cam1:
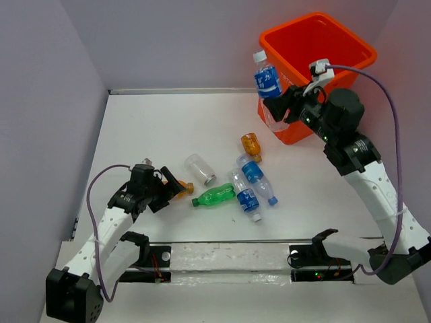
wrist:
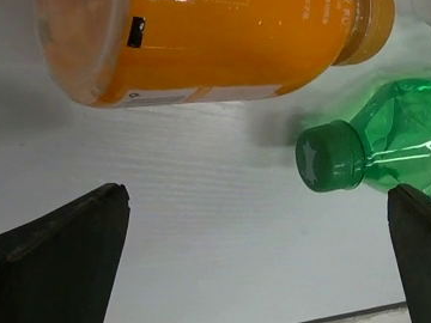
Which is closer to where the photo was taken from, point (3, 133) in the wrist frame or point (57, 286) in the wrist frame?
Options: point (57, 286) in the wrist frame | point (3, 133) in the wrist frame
point (57, 286) in the wrist frame
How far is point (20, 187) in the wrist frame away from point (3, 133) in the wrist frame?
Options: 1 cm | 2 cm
2 cm
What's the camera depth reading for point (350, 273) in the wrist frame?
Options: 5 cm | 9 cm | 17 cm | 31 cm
31 cm
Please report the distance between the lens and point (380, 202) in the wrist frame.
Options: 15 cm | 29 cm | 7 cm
29 cm
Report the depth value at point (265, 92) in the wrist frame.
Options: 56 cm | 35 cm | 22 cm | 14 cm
14 cm
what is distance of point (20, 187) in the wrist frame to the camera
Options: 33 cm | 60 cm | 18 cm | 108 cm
18 cm
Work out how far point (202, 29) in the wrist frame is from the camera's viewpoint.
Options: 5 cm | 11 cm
11 cm
